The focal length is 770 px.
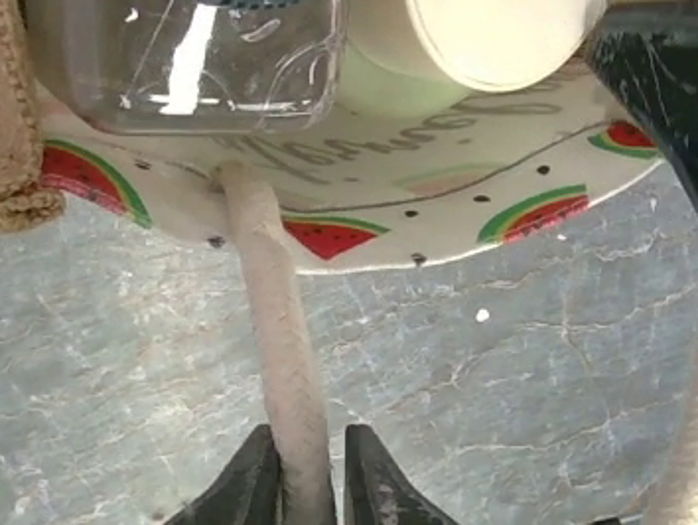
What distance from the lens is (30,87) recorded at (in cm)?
11.7

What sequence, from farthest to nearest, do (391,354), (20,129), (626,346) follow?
(626,346)
(391,354)
(20,129)

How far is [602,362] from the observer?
1.405ft

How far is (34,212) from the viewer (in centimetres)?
12.1

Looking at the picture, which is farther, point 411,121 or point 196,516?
point 411,121

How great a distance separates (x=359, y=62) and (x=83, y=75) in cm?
6.9

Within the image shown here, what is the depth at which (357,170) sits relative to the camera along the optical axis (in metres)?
0.185

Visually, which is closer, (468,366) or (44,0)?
(44,0)

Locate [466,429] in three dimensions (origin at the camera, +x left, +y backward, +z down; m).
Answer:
(-0.061, -0.398, 0.087)

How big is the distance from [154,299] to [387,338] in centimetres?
11.2

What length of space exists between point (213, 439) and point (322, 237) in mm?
194

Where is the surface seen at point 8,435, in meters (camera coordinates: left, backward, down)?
(0.132, -0.289, 0.067)

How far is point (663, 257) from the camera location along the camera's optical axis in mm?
423

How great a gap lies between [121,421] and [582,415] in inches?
10.25

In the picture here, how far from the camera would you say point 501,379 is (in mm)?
398

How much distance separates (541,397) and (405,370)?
0.093 metres

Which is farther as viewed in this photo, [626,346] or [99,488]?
[626,346]

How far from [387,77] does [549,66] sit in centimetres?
3.7

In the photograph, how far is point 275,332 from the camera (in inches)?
5.13

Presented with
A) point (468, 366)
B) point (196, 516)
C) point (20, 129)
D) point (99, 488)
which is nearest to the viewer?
point (196, 516)

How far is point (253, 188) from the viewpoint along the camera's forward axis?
0.486 ft

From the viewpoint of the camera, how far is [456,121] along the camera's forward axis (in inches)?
7.58

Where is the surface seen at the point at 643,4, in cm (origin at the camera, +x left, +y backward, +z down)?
(-5.2, -14.2, -4.5)
